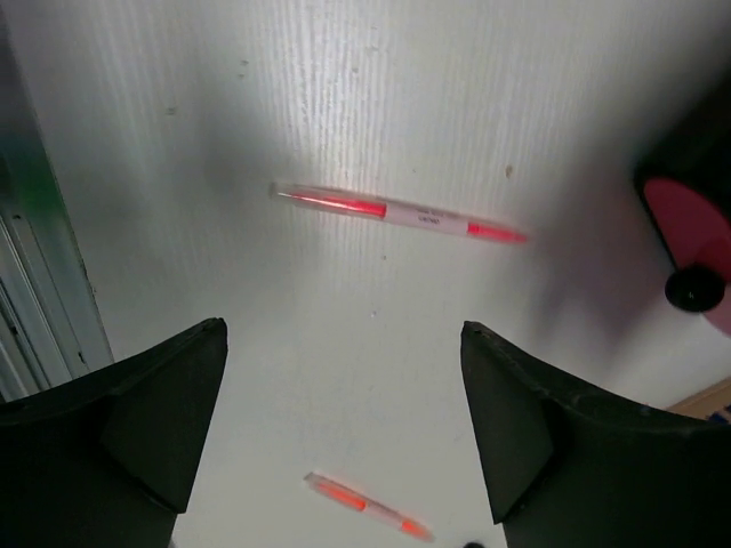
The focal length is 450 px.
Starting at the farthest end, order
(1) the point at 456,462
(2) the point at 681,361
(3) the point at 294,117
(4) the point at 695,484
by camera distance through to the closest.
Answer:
1. (2) the point at 681,361
2. (1) the point at 456,462
3. (3) the point at 294,117
4. (4) the point at 695,484

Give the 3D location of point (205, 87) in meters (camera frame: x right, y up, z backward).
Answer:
(-0.059, 0.074, -0.172)

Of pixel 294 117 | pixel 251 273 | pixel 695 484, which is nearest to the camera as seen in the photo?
pixel 695 484

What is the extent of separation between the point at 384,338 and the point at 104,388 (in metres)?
0.187

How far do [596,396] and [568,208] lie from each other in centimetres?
20.3

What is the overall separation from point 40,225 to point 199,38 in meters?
0.096

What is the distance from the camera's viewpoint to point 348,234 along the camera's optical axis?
22.2 cm

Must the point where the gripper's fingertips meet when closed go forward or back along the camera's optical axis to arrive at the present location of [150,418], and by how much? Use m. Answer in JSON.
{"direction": "back", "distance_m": 0.054}

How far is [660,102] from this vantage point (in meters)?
0.243

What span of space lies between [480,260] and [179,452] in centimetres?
19.3

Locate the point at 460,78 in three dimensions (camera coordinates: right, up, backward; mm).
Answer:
(47, 91, -202)

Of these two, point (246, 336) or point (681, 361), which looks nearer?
point (246, 336)

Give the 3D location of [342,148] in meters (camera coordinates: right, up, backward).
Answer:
(-0.007, 0.058, -0.201)

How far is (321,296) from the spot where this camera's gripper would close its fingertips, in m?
0.085

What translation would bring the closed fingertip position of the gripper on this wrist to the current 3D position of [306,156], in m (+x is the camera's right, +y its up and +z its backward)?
(-0.017, 0.070, -0.048)

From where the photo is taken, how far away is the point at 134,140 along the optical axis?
173 millimetres

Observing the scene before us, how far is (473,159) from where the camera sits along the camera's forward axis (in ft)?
0.734

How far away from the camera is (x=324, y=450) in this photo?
288mm

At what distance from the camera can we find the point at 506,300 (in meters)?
0.278

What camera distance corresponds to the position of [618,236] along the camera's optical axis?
0.927 feet

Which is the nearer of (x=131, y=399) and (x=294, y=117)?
(x=131, y=399)

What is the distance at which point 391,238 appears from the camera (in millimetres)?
230

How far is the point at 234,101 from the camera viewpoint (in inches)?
6.98

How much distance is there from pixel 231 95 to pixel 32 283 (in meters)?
0.114

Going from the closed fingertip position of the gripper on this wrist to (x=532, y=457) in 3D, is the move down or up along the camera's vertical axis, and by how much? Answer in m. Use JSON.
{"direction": "down", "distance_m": 0.017}

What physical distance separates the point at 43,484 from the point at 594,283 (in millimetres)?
310

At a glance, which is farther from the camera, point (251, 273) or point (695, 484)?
point (251, 273)
